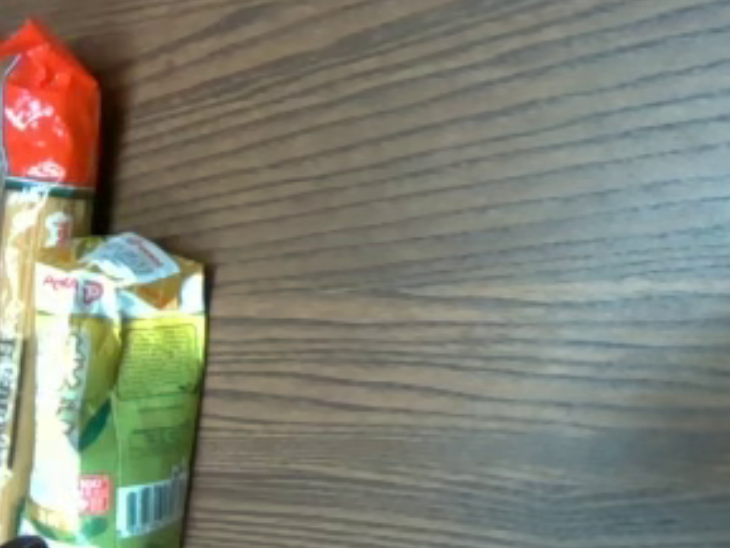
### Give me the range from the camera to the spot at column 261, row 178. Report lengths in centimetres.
34.2 cm.

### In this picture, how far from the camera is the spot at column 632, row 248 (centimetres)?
27.8 cm.

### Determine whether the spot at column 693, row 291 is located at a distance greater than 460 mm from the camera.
No.

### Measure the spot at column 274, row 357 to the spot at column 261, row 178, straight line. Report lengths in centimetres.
7.3 cm.

